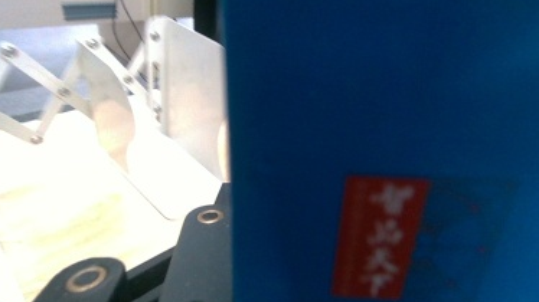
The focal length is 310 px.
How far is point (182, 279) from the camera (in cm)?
6.2
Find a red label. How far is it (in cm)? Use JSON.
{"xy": [385, 202], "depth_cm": 4.8}
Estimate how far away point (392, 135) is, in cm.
4.5
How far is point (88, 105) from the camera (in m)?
0.356
